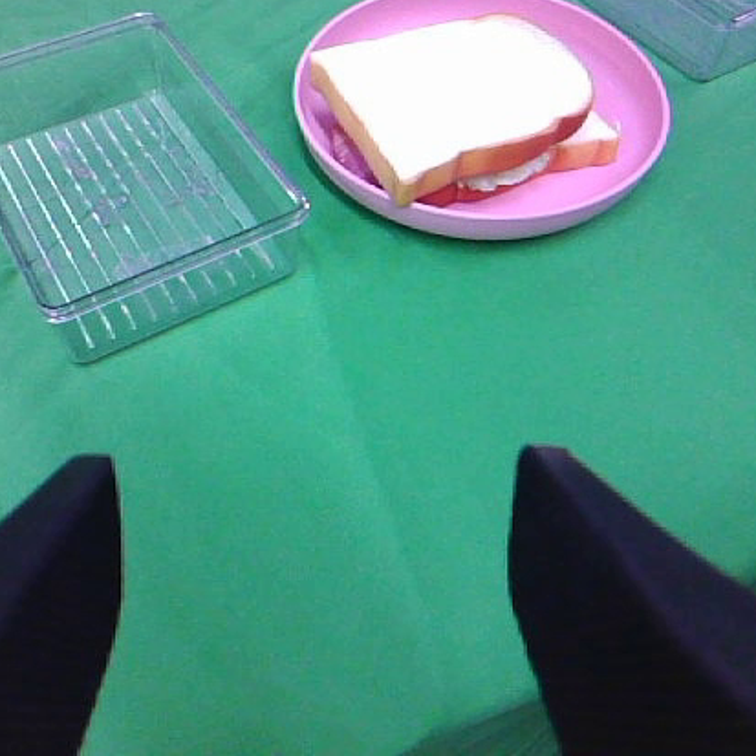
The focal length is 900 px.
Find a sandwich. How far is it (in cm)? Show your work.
Position in the image: (467, 107)
Opposite edges: (348, 136), (591, 81)
Size in the image = √((591 − 348)² + (136 − 81)²) = 249 px
Real size ≈ 13.7 cm
Depth = focal length × real size ÷ size in the image = 900 × 13.7 ÷ 249 = 49.5 cm
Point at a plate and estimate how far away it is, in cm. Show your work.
Position in the image: (553, 202)
Opposite edges: (295, 110), (669, 110)
Size in the image = 669 − 295 = 374 px
Real size ≈ 20.7 cm
Depth = focal length × real size ÷ size in the image = 900 × 20.7 ÷ 374 = 49.8 cm
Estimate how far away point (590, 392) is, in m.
0.420
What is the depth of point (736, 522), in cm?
38.0
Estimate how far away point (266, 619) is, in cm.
35.2
